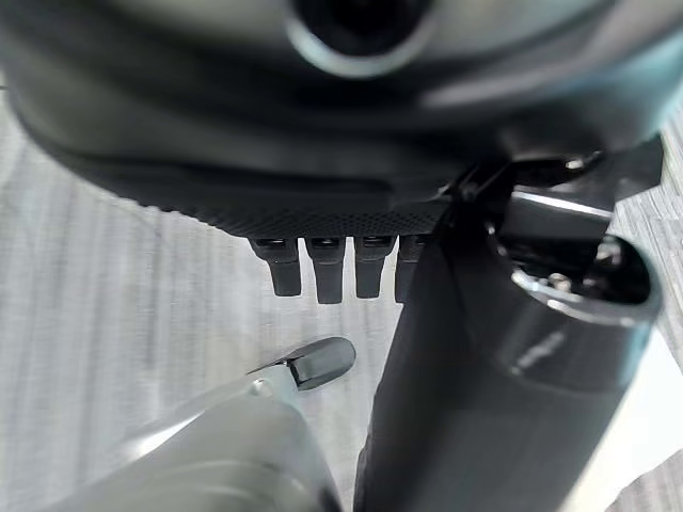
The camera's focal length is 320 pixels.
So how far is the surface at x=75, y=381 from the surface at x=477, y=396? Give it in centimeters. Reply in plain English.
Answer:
The vector from the surface at x=75, y=381 to the surface at x=477, y=396 has a length of 68.7cm.
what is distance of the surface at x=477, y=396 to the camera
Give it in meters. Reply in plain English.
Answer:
The depth of the surface at x=477, y=396 is 0.060m.
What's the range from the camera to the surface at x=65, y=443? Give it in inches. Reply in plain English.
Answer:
Along the camera's viewing axis, the surface at x=65, y=443 is 19.8in out.
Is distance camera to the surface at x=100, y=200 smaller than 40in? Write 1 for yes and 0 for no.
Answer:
1
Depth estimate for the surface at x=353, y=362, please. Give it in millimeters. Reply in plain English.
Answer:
In this image, the depth of the surface at x=353, y=362 is roughly 572mm.
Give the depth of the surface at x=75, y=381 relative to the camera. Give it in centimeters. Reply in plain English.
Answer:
In camera coordinates, the surface at x=75, y=381 has a depth of 52.4cm.
